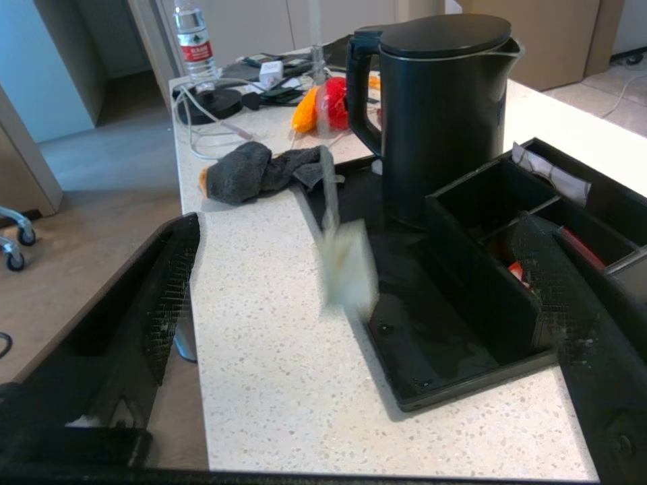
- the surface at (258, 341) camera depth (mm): 391
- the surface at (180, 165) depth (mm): 692
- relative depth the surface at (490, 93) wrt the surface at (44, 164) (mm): -1943
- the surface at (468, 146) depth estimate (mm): 409
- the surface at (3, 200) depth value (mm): 2183
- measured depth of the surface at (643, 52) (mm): 2567
